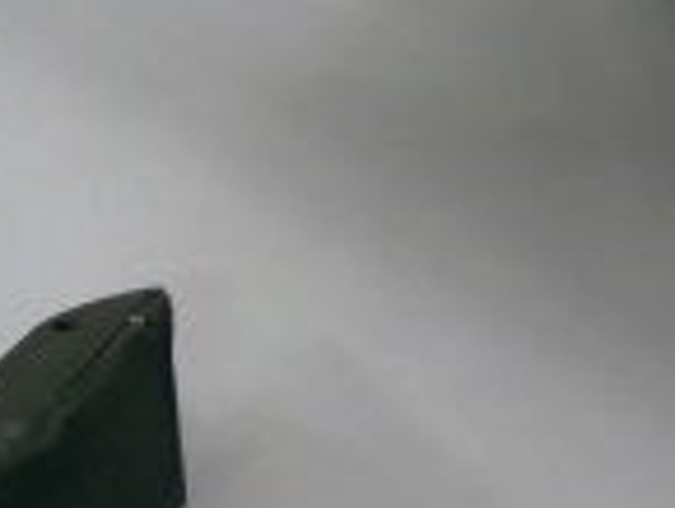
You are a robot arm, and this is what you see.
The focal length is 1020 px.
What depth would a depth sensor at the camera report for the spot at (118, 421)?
The depth is 8.0 centimeters.

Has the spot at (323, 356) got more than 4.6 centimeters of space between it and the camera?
yep

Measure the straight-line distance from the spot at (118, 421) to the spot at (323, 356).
Roughly 3.5 centimeters.

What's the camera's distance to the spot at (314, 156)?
Looks like 12.4 centimeters.

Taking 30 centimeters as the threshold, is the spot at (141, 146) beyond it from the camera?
nope

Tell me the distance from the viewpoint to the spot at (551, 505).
That's 10.0 centimeters.

